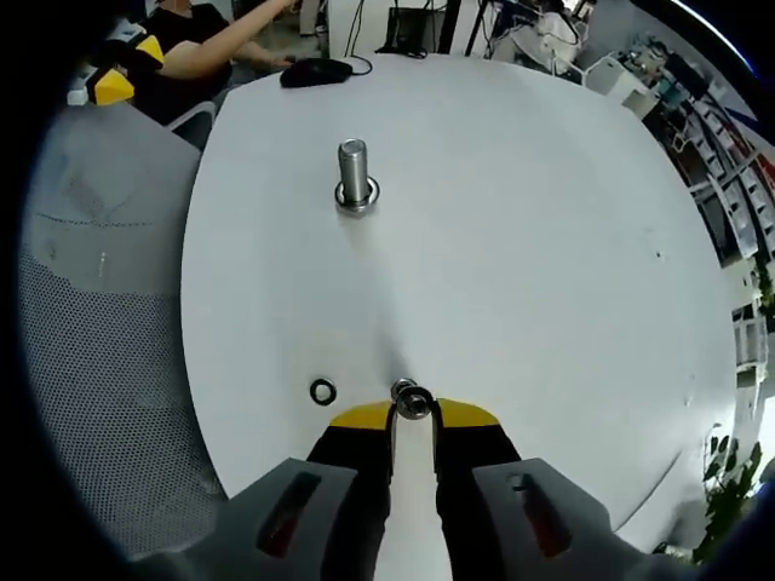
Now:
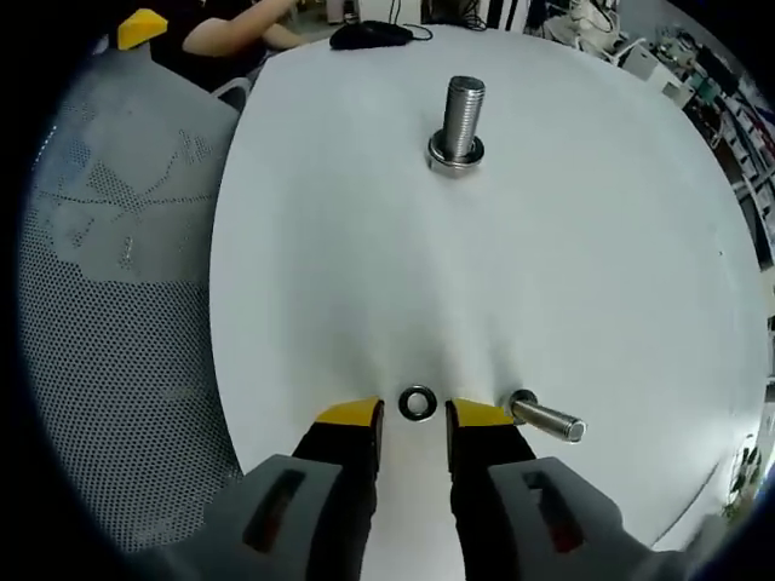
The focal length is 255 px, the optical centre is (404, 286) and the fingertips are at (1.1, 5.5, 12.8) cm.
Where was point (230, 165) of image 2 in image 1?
[194, 200]
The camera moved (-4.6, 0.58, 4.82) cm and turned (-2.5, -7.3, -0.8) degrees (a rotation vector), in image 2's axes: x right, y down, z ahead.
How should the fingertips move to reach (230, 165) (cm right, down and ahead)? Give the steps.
In image 1: (194, 200)
Lens distortion: too large to triangulate
Depth by eye: about 17.4 cm
Right of the camera: about -16.0 cm
Down from the camera: about -11.1 cm
From the fingertips = (right, down, depth) - fingertips = (-16.0, -11.1, 17.4) - (1.1, 5.5, 12.8) = (-17.1, -16.6, 4.6) cm
Would the fingertips close on that exact spot? no
